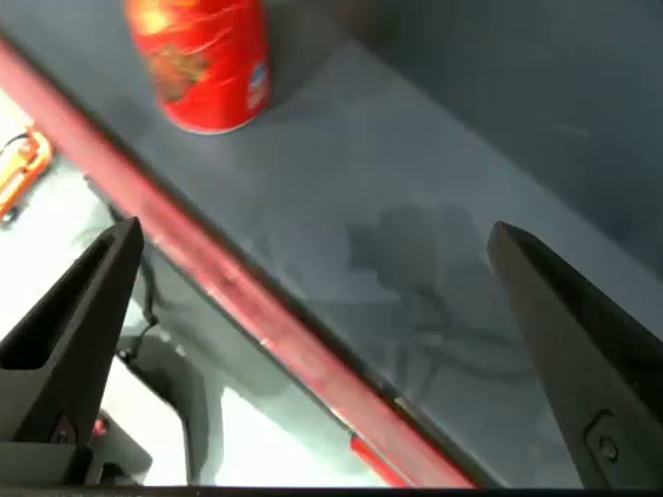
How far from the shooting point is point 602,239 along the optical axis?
265 millimetres

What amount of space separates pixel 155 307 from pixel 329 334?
1.01 metres

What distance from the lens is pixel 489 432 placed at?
232 mm

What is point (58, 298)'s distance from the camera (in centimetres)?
8.6

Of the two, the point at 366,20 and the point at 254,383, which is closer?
the point at 366,20

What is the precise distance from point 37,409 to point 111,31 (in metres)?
0.27

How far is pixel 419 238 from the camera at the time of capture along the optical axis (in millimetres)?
252

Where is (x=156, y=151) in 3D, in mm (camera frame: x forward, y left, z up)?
(247, 100, 55)

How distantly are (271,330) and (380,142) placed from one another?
0.12 meters

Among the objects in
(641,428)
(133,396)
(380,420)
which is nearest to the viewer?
(641,428)

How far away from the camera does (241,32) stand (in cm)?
20.0

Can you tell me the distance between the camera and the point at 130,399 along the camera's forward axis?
40.34 inches

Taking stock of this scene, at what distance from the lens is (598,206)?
26.9 cm

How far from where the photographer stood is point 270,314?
236 millimetres

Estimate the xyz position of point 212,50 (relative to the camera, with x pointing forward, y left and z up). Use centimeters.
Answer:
(19.8, 5.4, 9.0)

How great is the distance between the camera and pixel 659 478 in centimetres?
7.3

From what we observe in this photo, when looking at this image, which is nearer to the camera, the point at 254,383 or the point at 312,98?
the point at 312,98

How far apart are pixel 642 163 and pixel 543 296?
0.746ft

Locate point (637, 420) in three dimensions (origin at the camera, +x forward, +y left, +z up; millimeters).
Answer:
(77, -49, -28)

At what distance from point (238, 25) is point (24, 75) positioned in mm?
154

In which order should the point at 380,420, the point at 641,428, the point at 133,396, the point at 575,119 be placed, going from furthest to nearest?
the point at 133,396 > the point at 575,119 > the point at 380,420 > the point at 641,428

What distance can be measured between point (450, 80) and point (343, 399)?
0.641ft

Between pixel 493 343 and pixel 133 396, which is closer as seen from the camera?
pixel 493 343
